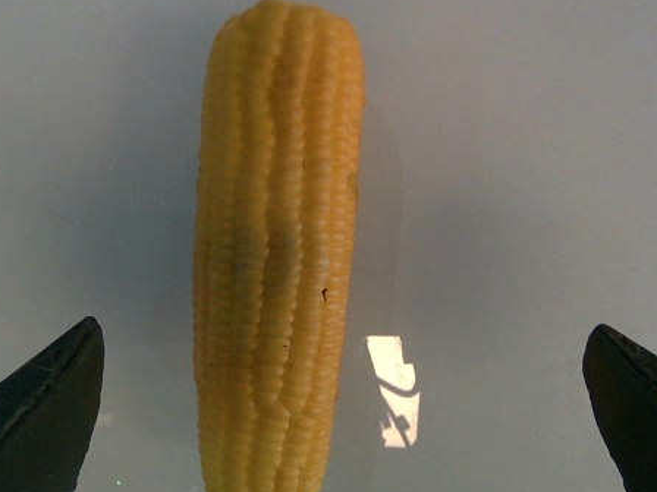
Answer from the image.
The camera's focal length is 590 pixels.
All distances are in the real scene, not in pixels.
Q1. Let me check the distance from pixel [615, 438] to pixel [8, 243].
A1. Around 7.9 in.

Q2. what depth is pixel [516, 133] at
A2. The depth is 8.3 in.

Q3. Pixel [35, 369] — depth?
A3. Looks like 3.3 in.

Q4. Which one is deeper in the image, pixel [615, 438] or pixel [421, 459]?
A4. That's pixel [421, 459].

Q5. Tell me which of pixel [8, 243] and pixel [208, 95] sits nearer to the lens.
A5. Pixel [208, 95], by the look of it.

